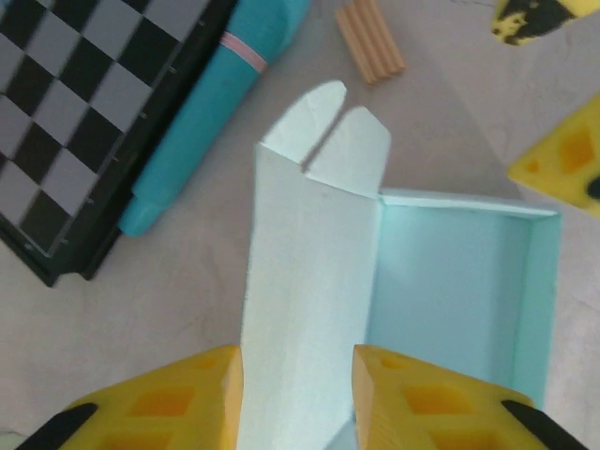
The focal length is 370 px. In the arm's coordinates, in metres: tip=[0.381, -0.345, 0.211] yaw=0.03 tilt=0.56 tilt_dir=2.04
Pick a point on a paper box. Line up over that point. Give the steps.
Paper box: pixel (441, 278)
Going straight down, the gripper lands at: (348, 301)
Offset right in the picture: about 0.055 m
Offset up in the picture: about 0.005 m
Picture right, in the arm's axes = (cos(yaw), sin(yaw)) = (cos(0.03), sin(0.03)) = (1.000, 0.030)
Picture up, in the arm's axes = (-sin(yaw), cos(yaw)) = (-0.030, 1.000)
Move = offset right * picture right + offset up * picture up = 0.055 * (1.000, 0.030) + 0.005 * (-0.030, 1.000) = (0.055, 0.007) m
Target = tip + move = (0.381, -0.345) + (0.055, 0.007) = (0.436, -0.338) m
Distance to move = sqrt(0.055^2 + 0.007^2) = 0.055 m
Lined up already (within 0.02 m)? 0.055 >= 0.02, so no
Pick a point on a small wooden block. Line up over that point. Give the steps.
Small wooden block: pixel (367, 37)
Going straight down, the gripper lands at: (348, 301)
Offset right in the picture: about 0.009 m
Offset up in the picture: about 0.176 m
Picture right, in the arm's axes = (cos(yaw), sin(yaw)) = (cos(0.03), sin(0.03)) = (1.000, 0.030)
Picture up, in the arm's axes = (-sin(yaw), cos(yaw)) = (-0.030, 1.000)
Move = offset right * picture right + offset up * picture up = 0.009 * (1.000, 0.030) + 0.176 * (-0.030, 1.000) = (0.004, 0.176) m
Target = tip + move = (0.381, -0.345) + (0.004, 0.176) = (0.385, -0.169) m
Distance to move = sqrt(0.004^2 + 0.176^2) = 0.176 m
Lined up already (within 0.02 m)? 0.176 >= 0.02, so no
